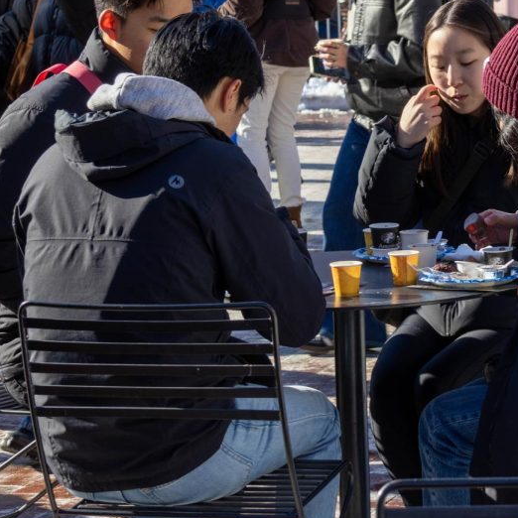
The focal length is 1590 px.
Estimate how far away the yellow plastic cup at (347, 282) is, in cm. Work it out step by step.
Edge pixels: (346, 260), (346, 299)
Real span: about 9.6 cm
Apparent span = 299 - 260 = 39 px
Depth = focal length * real span / apparent span = 1590 * 9.6 / 39 = 391.4 cm
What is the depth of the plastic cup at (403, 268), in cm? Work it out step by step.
Edge pixels: (403, 249), (403, 286)
Real span: about 9.5 cm
Apparent span = 286 - 249 = 37 px
Depth = focal length * real span / apparent span = 1590 * 9.5 / 37 = 408.2 cm
